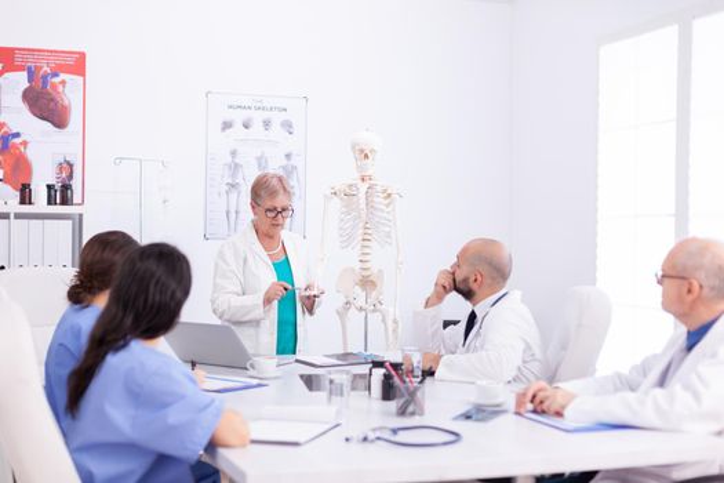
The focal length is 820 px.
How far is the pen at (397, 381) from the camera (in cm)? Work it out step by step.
Opposite edges: (389, 361), (400, 396)
Physical span across the line of sight ~ 10.6 cm
Span in pixels = sqrt((400 - 389)**2 + (396 - 361)**2) = 37 px
Depth = focal length * physical span / span in pixels = 820 * 10.6 / 37 = 234.9 cm
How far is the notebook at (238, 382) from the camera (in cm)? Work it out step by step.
Opposite edges: (202, 381), (266, 385)
Physical span across the line of sight ~ 21.0 cm
Span in pixels = sqrt((266 - 202)**2 + (385 - 381)**2) = 64 px
Depth = focal length * physical span / span in pixels = 820 * 21.0 / 64 = 269.1 cm
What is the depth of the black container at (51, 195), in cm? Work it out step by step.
Opposite edges: (51, 183), (52, 205)
Physical span across the line of sight ~ 12.1 cm
Span in pixels = sqrt((52 - 51)**2 + (205 - 183)**2) = 22 px
Depth = focal length * physical span / span in pixels = 820 * 12.1 / 22 = 451.0 cm
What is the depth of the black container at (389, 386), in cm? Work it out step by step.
Opposite edges: (389, 373), (388, 401)
Physical span across the line of sight ~ 8.4 cm
Span in pixels = sqrt((389 - 388)**2 + (401 - 373)**2) = 28 px
Depth = focal length * physical span / span in pixels = 820 * 8.4 / 28 = 246.0 cm
